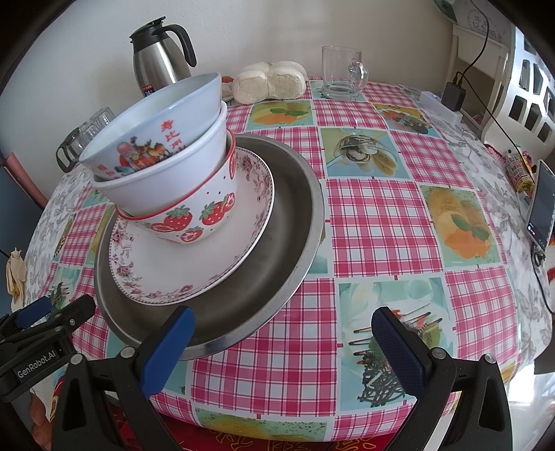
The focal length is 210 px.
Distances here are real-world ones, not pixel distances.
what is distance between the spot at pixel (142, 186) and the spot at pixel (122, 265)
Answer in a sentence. The distance separating the spot at pixel (142, 186) and the spot at pixel (122, 265) is roughly 0.114 meters.
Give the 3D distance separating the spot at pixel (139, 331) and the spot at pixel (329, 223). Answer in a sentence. A straight line from the spot at pixel (139, 331) to the spot at pixel (329, 223) would be 0.203 meters long.
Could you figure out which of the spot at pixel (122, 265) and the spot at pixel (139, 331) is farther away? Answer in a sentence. Between the spot at pixel (139, 331) and the spot at pixel (122, 265), the one that lies farther from the camera is the spot at pixel (122, 265).
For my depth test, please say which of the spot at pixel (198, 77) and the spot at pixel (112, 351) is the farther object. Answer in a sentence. For the spot at pixel (198, 77) versus the spot at pixel (112, 351), the deeper object is the spot at pixel (112, 351).
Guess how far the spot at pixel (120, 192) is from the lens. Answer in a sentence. The z-distance from the camera to the spot at pixel (120, 192) is 0.099 meters.
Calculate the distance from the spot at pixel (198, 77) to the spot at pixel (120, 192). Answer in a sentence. Going straight from the spot at pixel (198, 77) to the spot at pixel (120, 192) covers 0.110 meters.
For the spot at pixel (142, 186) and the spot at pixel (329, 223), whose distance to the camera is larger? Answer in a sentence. Given the spot at pixel (142, 186) and the spot at pixel (329, 223), the farther one from the lens is the spot at pixel (329, 223).
